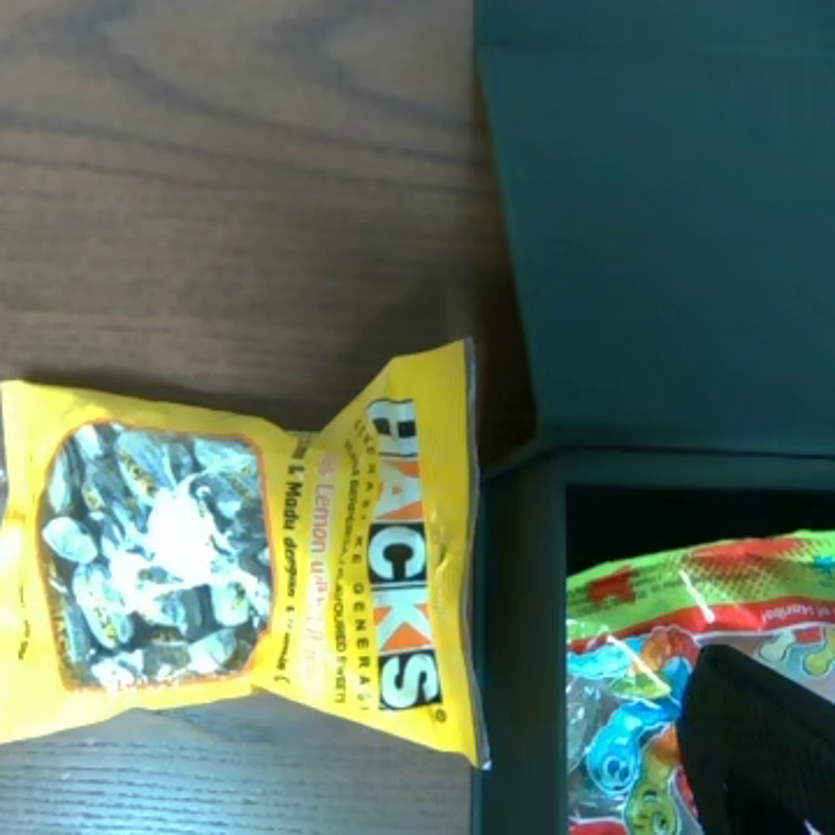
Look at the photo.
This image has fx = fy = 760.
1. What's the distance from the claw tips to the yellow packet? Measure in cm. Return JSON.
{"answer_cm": 12.8}
